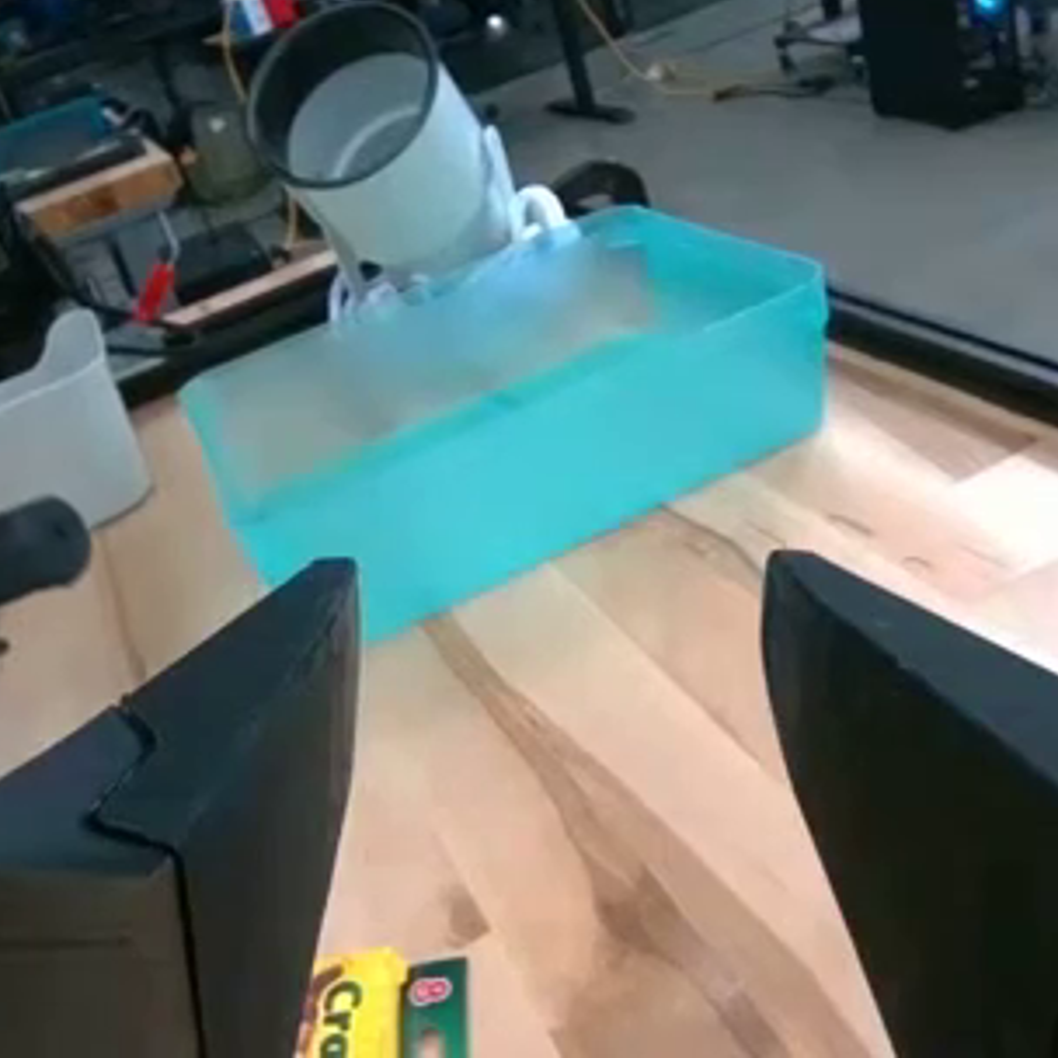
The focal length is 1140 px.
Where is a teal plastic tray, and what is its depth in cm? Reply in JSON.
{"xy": [614, 325], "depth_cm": 61.9}
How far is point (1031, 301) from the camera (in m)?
2.316
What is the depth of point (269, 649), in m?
0.084
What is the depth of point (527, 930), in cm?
29.5
